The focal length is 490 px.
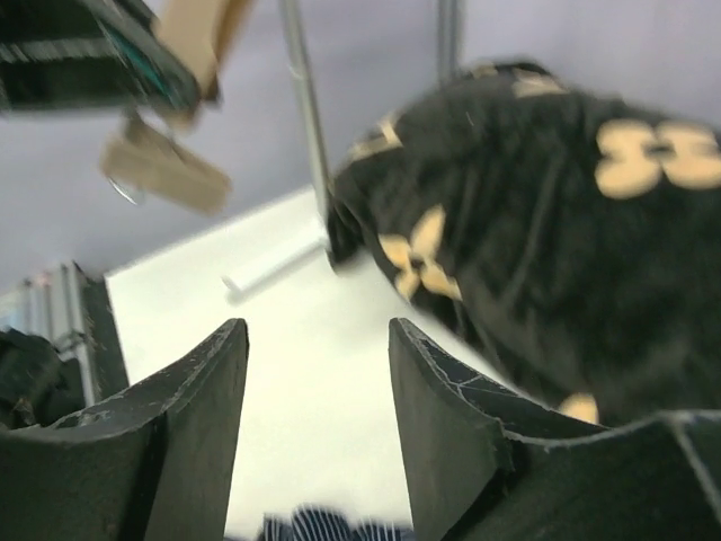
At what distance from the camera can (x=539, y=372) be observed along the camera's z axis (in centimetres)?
48.6

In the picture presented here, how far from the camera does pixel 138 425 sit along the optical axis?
0.219 feet

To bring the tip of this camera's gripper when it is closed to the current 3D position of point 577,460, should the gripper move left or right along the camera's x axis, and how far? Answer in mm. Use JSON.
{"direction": "right", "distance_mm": 33}

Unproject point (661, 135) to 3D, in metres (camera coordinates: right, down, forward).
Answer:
(0.271, -0.122, 0.461)

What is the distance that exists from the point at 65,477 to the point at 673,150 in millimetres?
517

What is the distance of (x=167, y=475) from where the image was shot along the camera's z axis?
0.242ft

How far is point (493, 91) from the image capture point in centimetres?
58.1

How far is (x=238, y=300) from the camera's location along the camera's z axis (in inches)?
26.08

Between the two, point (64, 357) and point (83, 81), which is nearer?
point (83, 81)

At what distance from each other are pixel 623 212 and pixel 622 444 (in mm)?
437

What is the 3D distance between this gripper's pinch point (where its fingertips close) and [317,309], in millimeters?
491

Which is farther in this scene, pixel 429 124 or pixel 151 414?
pixel 429 124

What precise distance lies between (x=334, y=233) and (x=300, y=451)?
294 millimetres

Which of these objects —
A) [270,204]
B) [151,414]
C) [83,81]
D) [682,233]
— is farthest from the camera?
[270,204]

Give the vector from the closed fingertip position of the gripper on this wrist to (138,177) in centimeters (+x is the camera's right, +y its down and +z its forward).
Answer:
(-8.7, -5.9, 6.2)

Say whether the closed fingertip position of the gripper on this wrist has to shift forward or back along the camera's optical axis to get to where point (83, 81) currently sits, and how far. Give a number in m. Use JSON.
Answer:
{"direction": "forward", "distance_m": 0.040}

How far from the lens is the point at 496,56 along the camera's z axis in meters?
0.817

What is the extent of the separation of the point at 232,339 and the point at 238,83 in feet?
2.267

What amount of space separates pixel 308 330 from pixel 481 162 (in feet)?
0.940

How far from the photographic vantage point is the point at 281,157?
0.842 metres

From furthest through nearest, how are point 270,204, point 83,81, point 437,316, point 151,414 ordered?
1. point 270,204
2. point 437,316
3. point 83,81
4. point 151,414

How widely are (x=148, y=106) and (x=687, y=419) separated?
0.680 feet

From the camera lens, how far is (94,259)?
0.775m

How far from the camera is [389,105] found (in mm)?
902

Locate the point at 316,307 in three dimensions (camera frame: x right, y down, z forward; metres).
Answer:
(-0.060, 0.048, 0.639)

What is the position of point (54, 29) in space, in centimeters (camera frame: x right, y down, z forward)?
(-12.0, -9.4, 18.0)

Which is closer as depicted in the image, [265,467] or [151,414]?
[151,414]
